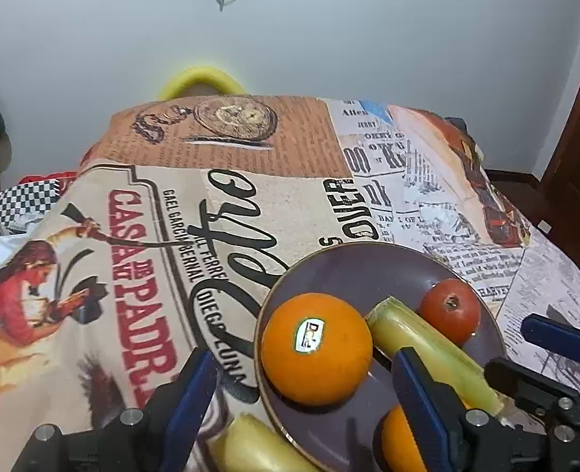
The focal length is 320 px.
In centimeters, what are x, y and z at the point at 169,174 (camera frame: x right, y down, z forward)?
(-14.2, -7.4, 35.8)

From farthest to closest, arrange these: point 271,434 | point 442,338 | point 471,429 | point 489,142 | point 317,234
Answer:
point 489,142 > point 317,234 > point 442,338 > point 271,434 > point 471,429

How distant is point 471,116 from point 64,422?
1.812 m

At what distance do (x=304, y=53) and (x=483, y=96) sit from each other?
0.947 meters

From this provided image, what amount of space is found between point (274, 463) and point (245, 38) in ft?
4.009

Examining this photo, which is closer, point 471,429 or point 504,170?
point 471,429

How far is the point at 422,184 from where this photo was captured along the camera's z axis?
400 millimetres

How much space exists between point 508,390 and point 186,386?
14.0cm

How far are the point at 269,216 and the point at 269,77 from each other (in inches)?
39.11

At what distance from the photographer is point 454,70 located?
1.215 m

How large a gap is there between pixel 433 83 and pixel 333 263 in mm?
1379

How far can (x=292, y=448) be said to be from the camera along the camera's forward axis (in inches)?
5.81

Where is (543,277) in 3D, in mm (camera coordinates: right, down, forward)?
(293, 40, 288)

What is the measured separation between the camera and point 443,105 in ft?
4.400

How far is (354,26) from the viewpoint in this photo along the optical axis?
40.97 inches

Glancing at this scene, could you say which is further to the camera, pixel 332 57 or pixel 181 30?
pixel 332 57

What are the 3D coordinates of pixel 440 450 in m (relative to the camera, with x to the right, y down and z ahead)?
(0.037, 0.052, 0.060)

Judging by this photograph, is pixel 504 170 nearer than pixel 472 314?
No

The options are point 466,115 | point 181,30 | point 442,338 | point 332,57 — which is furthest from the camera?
point 466,115

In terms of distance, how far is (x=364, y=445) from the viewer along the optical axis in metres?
0.162

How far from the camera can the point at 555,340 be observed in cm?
12.9

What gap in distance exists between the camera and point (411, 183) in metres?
0.404

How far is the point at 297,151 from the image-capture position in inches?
17.34
